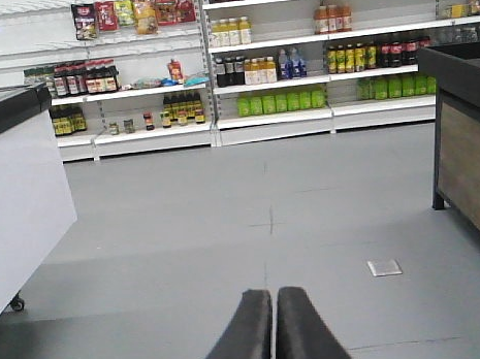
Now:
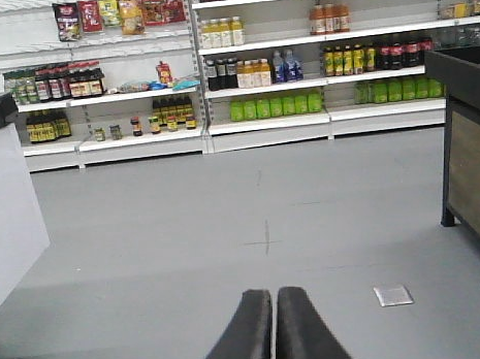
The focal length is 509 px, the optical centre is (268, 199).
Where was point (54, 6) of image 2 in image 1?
[72, 7]
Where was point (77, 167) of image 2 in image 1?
[93, 159]
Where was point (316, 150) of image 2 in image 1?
[319, 143]
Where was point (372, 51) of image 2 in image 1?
[373, 49]
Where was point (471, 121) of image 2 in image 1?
[458, 111]
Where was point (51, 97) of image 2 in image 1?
[68, 93]
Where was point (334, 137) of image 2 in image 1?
[336, 131]
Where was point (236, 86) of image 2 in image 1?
[244, 82]
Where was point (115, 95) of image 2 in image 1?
[128, 91]
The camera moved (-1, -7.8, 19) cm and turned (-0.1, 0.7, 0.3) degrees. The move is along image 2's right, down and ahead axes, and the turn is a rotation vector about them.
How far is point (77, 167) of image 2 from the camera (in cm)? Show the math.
In image 1: (93, 159)
Lens distortion: small
Without the rotation = (93, 159) rotated by (0.1, -0.7, -0.3) degrees = (86, 159)
Disparity in x = 86 - 77 = 9 px, too small to triangulate
Estimated depth ~ 371.7 cm
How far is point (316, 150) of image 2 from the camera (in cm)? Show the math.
In image 1: (319, 143)
Lens distortion: small
Without the rotation = (319, 143) rotated by (0.1, -0.7, -0.3) degrees = (312, 142)
Disparity in y = 142 - 150 = -8 px, too small to triangulate
Estimated depth ~ 348.3 cm
